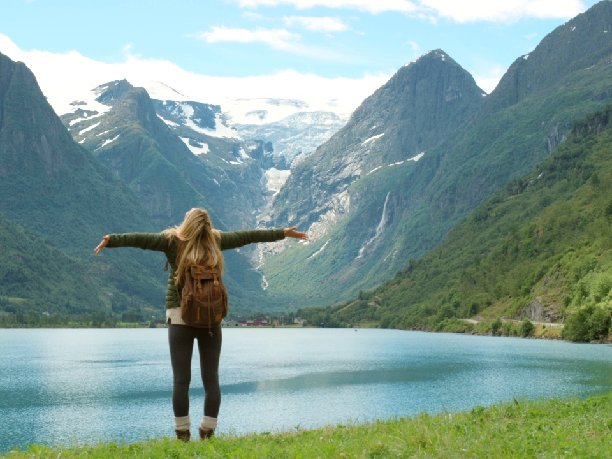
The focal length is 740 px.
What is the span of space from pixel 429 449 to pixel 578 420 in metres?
5.53

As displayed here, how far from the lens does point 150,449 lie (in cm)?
1425

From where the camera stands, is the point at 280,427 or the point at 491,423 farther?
the point at 280,427

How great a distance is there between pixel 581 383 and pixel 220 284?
149 feet

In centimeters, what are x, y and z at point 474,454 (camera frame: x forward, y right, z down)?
(1331, 299, 399)

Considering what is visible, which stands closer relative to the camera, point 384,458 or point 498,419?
point 384,458

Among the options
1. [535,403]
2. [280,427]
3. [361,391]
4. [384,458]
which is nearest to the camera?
[384,458]

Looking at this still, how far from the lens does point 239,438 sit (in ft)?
53.0

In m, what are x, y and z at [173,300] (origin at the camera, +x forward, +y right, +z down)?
(14.58, -2.62, 1.41)

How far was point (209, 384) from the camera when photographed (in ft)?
50.3

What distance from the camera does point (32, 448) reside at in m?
13.9

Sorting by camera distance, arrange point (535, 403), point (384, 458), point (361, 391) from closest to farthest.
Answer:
point (384, 458) < point (535, 403) < point (361, 391)

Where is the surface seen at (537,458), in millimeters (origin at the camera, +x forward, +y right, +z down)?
(13218, 4054, 4019)

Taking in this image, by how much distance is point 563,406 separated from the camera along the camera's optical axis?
20.2m

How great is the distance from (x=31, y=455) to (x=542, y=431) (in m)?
10.3

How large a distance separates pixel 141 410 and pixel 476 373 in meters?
34.7

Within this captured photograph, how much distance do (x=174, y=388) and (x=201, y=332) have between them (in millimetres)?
1654

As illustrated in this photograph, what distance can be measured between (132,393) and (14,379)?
1881cm

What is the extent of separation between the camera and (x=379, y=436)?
1547cm

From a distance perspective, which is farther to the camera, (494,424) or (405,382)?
(405,382)

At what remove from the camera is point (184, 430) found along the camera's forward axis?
1542cm

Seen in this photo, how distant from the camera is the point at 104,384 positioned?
67.7 meters

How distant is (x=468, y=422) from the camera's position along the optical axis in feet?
56.3
